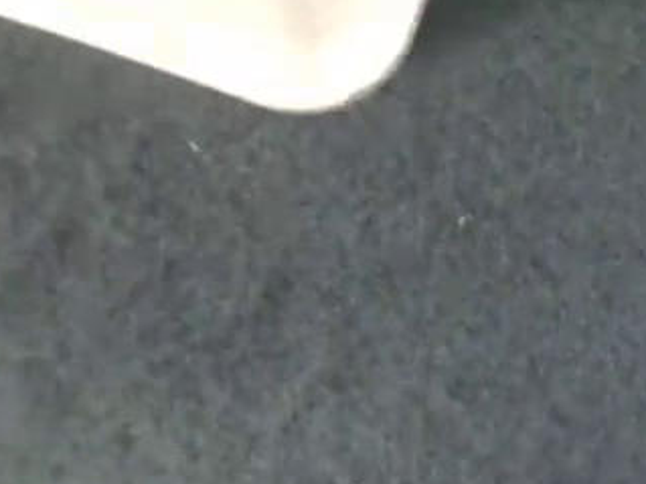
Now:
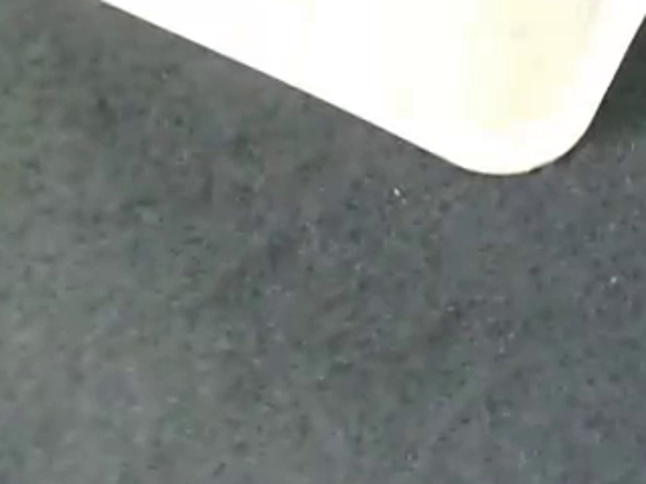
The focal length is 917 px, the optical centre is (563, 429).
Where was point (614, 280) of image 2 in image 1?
[462, 221]
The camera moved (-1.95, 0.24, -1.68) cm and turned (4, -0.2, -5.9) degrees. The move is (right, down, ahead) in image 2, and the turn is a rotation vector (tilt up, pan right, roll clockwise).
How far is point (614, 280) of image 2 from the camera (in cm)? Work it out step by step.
Same point in image 1: (462, 221)
Lens distortion: small
With the camera's turn undone = (462, 221) rotated by (-4, 0.2, 5.9) degrees = (485, 278)
Disparity in x = 485 - 614 = -129 px
Pixels from centre = 485 - 563 = -78 px
Depth = (focal length * move right - pixels from centre * move ahead) / disparity = (917 * (-1.95) - (-78) * (-1.68)) / (-129) = (-1788.15 - 131.04) / (-129) = -1919.19 / (-129) = 14.9 cm
